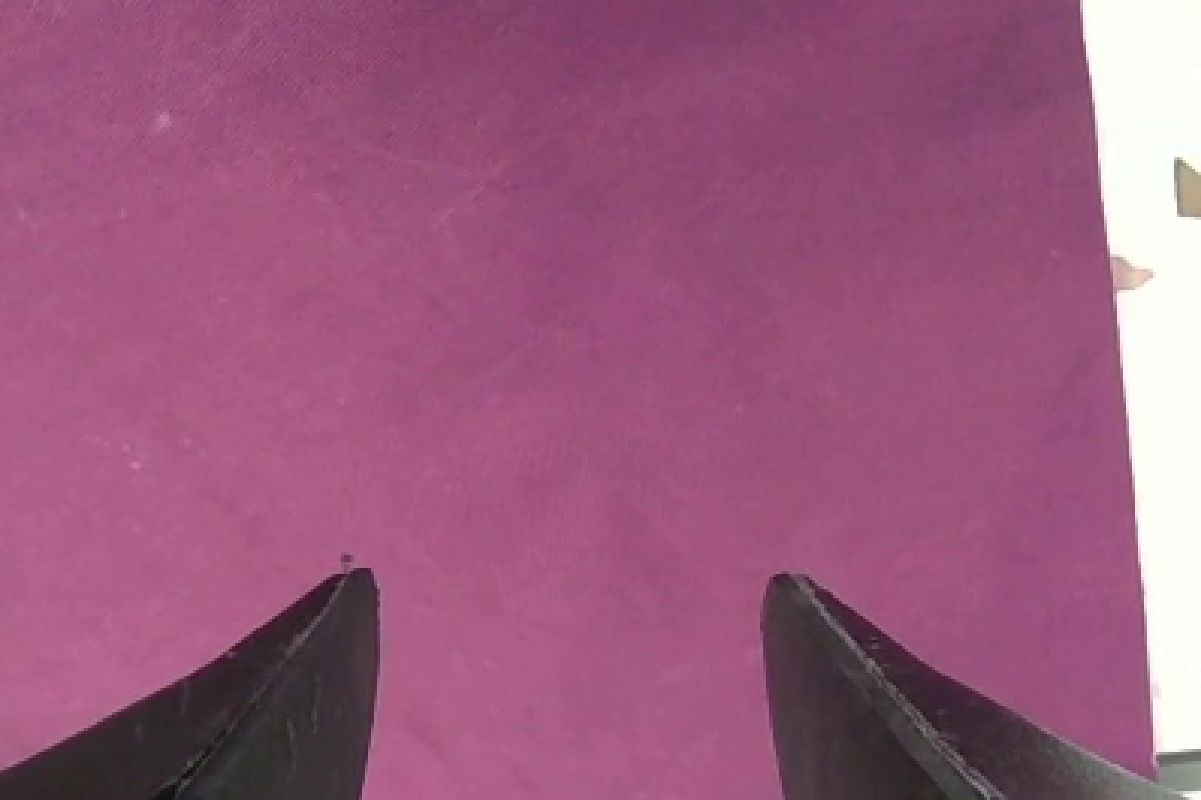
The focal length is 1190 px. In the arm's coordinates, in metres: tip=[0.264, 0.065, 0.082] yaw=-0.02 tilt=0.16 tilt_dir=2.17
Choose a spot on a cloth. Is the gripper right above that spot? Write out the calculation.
Cloth: pixel (188, 161)
Going straight down, the gripper lands at: (613, 264)
Error right in the image: about -0.071 m
Error up in the image: about 0.017 m
Image right, in the arm's axes = (cos(yaw), sin(yaw)) = (cos(-0.02), sin(-0.02)) = (1.000, -0.020)
Image up, in the arm's axes = (-sin(yaw), cos(yaw)) = (0.020, 1.000)
Move = error right * image right + error up * image up = -0.071 * (1.000, -0.020) + 0.017 * (0.020, 1.000) = (-0.071, 0.018) m
Goal = tip + move = (0.264, 0.065) + (-0.071, 0.018) = (0.193, 0.083) m
Distance to move = sqrt((-0.071)^2 + 0.018^2) = 0.073 m
Lined up (within 0.02 m)? 0.073 >= 0.02, so no
